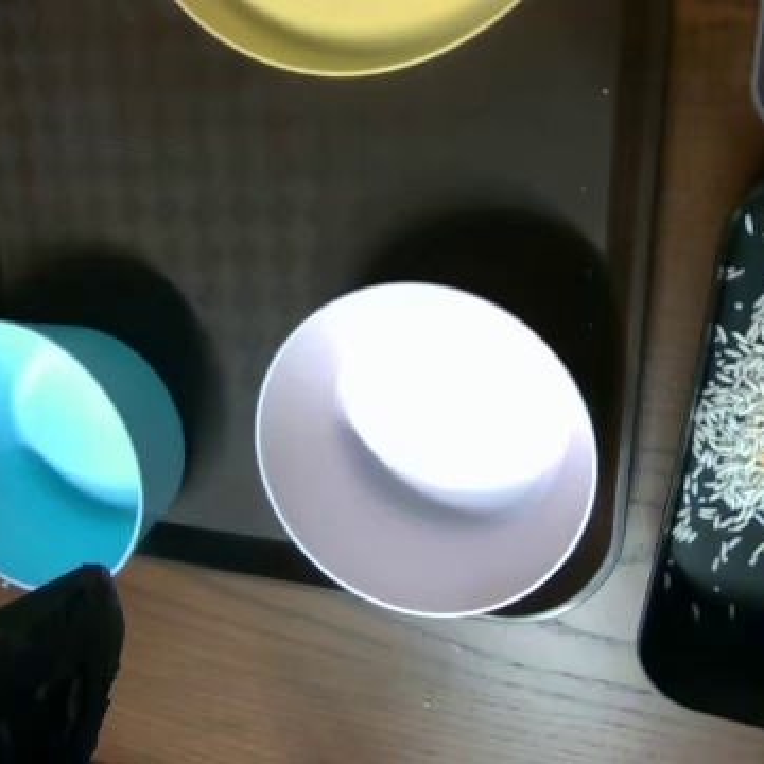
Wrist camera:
Prompt: Before grasping the black tray at (718, 658), does the gripper need to go left? (Y/N)
Response: N

Prompt: Which is closer to the gripper's jaws: the white bowl at (429, 448), or the light-blue bowl at (43, 427)?
Response: the white bowl

Prompt: Is the gripper going to be short of the black tray at (718, 658) even after moving 0.3 meters in the direction it points? (Y/N)
Response: N

Prompt: how about the black tray at (718, 658), up or down from the gripper's centerline in the gripper cam?
Response: down

